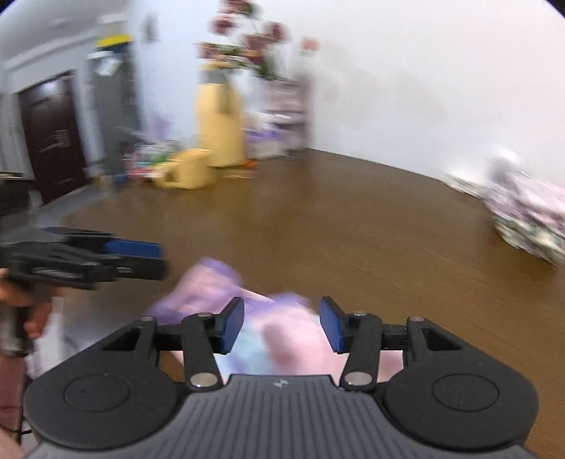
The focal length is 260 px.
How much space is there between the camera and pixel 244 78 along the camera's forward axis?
0.98 meters

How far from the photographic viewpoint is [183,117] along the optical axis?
165.5 centimetres

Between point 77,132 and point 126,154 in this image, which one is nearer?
point 126,154

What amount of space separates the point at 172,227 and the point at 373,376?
45.7 centimetres

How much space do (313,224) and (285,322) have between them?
21.0 cm

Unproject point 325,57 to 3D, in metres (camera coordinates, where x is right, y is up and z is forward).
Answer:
(0.128, 0.571, 0.674)

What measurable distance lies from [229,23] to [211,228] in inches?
24.83

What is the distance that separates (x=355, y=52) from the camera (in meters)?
0.59

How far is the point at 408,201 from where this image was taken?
1.549ft

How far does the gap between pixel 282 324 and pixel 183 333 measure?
17.6cm

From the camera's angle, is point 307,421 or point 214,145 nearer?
point 307,421

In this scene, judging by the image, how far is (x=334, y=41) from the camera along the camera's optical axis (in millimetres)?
619

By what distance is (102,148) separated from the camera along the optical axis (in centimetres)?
228.8

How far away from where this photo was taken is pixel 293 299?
0.28m

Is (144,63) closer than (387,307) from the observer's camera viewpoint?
No

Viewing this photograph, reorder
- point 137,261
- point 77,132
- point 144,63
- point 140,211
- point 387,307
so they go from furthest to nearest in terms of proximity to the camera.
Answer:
point 77,132, point 144,63, point 140,211, point 387,307, point 137,261

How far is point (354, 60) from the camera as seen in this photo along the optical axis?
2.008ft

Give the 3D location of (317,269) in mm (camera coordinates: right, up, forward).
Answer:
(41, -36, 324)

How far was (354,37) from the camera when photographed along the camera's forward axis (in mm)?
571

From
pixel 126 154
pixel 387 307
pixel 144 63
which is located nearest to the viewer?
pixel 387 307

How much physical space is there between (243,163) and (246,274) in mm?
491

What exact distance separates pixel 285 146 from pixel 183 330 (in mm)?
809

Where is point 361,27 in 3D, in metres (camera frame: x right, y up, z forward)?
(0.214, 0.594, 0.534)
